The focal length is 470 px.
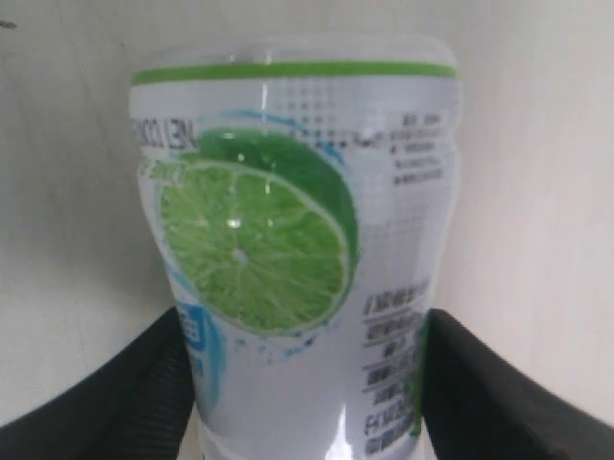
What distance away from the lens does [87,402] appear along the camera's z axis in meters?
0.075

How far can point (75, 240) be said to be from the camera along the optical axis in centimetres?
11.2

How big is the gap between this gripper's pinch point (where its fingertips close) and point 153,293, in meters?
0.041

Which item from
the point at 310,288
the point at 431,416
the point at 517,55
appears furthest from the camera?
the point at 517,55

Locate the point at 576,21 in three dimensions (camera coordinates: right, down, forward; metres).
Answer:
(0.134, -0.094, 0.237)

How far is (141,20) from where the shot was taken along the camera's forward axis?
0.114 metres

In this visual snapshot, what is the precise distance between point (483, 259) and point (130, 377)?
0.578 ft

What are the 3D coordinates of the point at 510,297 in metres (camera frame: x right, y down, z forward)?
(0.103, 0.044, 0.239)

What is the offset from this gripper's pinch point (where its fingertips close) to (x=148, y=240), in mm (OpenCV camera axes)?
(-40, -24, 2)

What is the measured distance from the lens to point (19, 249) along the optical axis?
0.106 m

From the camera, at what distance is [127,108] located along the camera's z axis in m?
0.115

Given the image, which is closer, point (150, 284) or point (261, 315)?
point (261, 315)

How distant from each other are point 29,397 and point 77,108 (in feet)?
0.223

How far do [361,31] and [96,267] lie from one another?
10.7cm

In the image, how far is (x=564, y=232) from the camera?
0.263 meters

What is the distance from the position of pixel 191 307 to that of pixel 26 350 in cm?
4.8

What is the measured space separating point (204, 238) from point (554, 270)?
0.783ft

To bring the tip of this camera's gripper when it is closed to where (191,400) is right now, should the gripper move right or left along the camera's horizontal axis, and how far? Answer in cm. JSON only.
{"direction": "left", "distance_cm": 2.6}

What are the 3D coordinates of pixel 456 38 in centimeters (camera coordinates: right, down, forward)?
(5.8, -6.6, 18.4)

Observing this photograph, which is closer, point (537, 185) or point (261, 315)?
point (261, 315)

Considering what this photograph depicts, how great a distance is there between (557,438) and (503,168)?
16.9 centimetres

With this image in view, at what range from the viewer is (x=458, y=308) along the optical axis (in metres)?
0.213

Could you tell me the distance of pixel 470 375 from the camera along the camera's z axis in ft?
0.287

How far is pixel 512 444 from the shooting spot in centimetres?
7.0

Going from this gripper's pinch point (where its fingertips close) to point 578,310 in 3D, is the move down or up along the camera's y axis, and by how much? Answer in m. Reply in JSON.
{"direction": "down", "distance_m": 0.029}

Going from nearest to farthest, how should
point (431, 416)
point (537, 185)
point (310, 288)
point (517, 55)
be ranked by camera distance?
1. point (310, 288)
2. point (431, 416)
3. point (517, 55)
4. point (537, 185)

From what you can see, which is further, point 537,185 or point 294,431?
point 537,185
